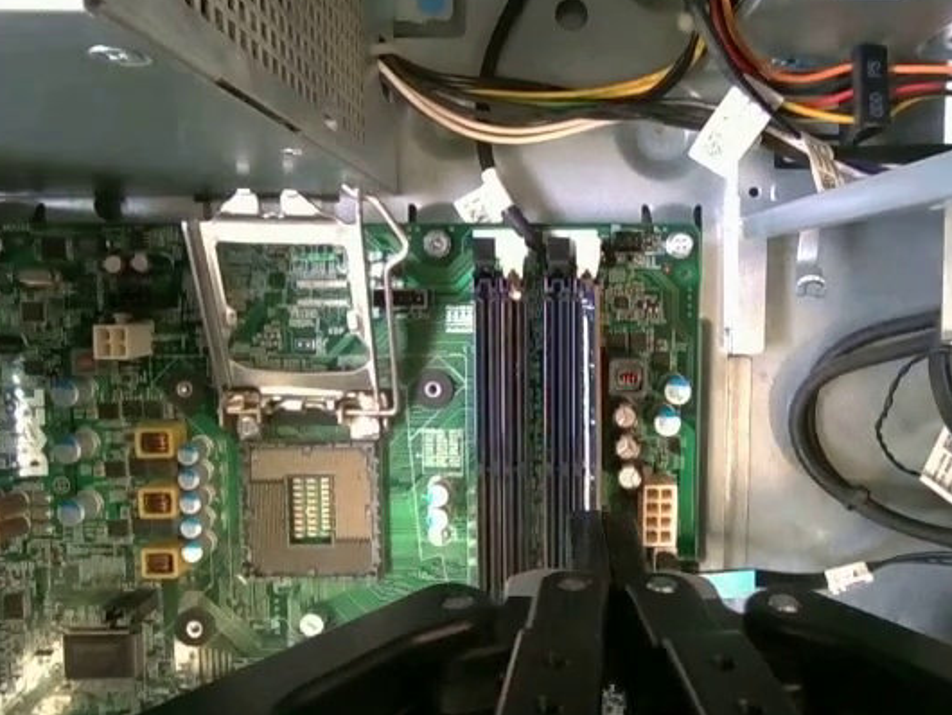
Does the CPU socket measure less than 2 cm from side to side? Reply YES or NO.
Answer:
NO
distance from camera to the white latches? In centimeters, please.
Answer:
That's 19.6 cm.
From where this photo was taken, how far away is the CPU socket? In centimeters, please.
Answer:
21.7 cm from the camera.
